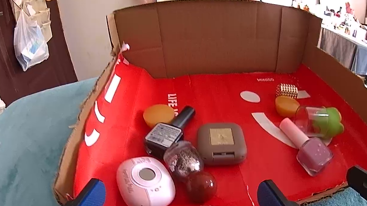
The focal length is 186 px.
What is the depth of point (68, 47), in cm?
113.5
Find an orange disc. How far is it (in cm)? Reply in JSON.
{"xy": [158, 114], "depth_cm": 22.0}
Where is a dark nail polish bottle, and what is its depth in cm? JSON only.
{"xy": [167, 132], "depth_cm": 19.1}
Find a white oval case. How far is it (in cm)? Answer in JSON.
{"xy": [146, 183], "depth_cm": 13.8}
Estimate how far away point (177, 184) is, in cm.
16.3
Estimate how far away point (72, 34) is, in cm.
107.5
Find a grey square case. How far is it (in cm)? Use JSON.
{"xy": [221, 142], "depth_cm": 17.6}
